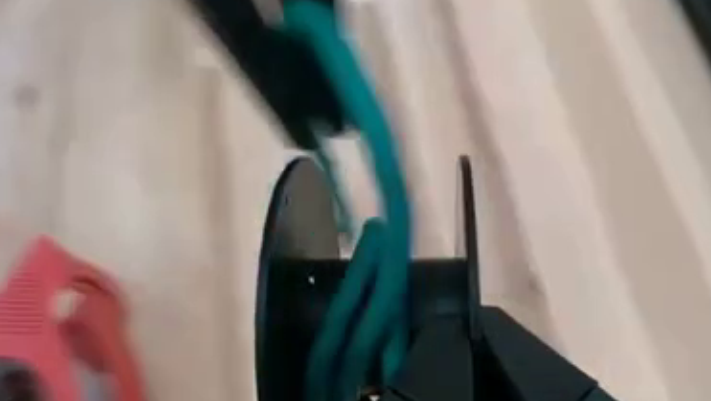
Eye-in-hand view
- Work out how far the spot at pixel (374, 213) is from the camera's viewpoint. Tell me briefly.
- The depth of the spot at pixel (374, 213) is 36.0 centimetres.
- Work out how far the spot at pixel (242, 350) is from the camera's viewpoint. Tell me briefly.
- The depth of the spot at pixel (242, 350) is 33.5 centimetres.
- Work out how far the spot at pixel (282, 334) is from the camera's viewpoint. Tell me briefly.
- The depth of the spot at pixel (282, 334) is 11.5 centimetres.
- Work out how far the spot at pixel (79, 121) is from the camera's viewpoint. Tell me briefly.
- The depth of the spot at pixel (79, 121) is 42.5 centimetres.
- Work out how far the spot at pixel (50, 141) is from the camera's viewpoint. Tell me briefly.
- The depth of the spot at pixel (50, 141) is 42.2 centimetres.
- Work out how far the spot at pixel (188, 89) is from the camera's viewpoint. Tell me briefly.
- The depth of the spot at pixel (188, 89) is 42.5 centimetres.
